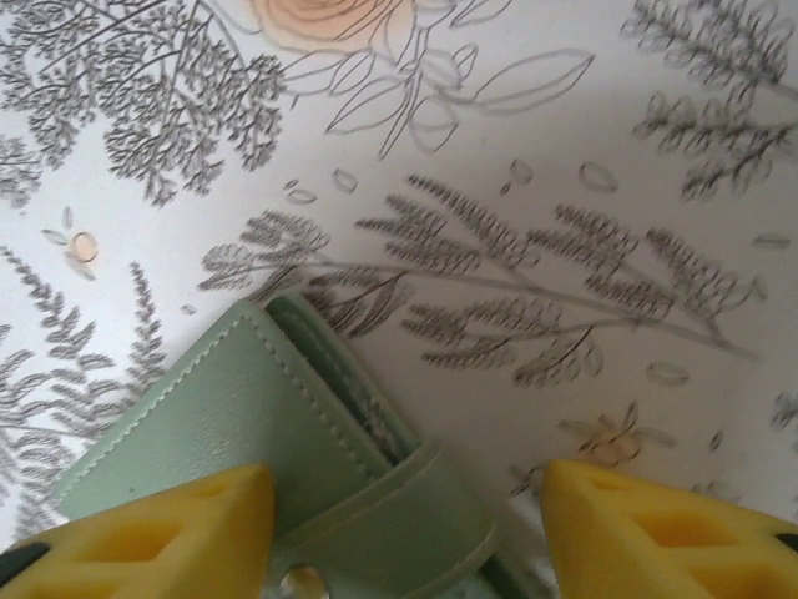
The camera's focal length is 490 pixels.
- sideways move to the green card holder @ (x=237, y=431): left 3.4 cm
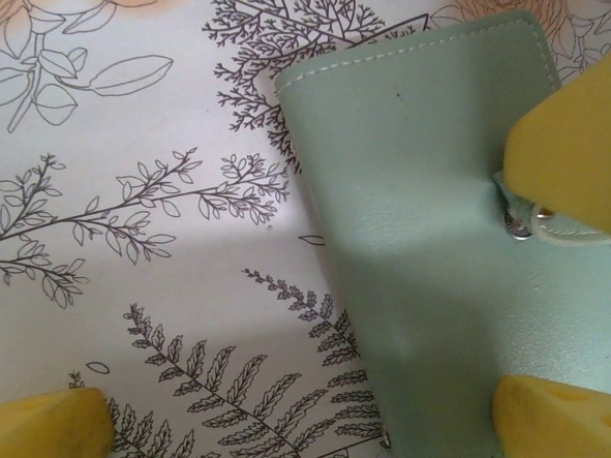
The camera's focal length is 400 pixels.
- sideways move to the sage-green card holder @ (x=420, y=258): right 2.9 cm
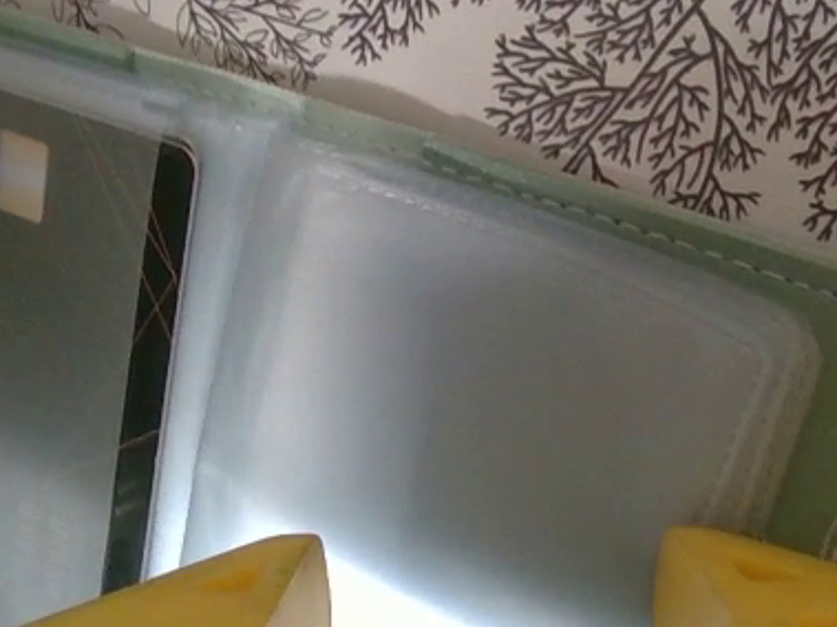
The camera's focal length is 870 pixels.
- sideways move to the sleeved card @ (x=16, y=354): left 7.2 cm
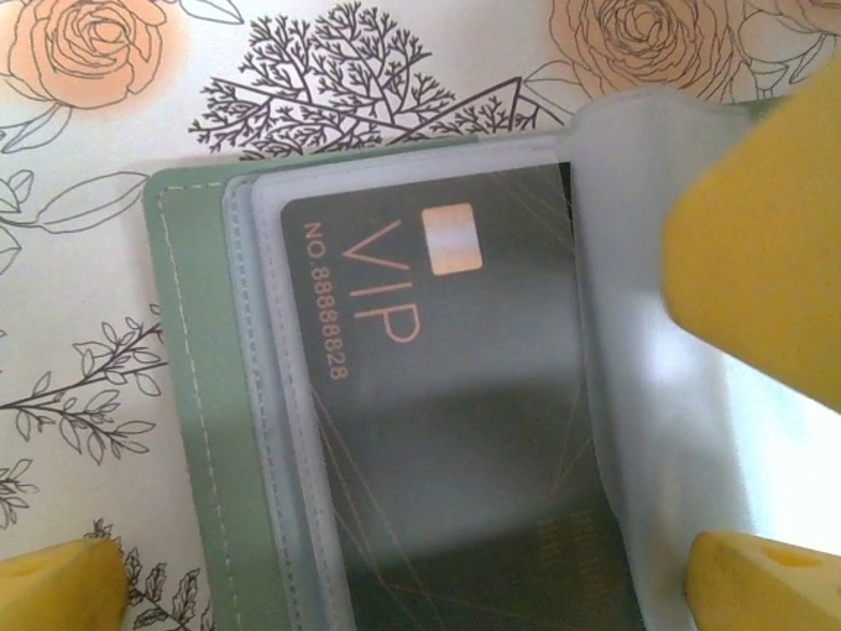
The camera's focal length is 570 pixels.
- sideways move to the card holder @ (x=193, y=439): left 3.4 cm
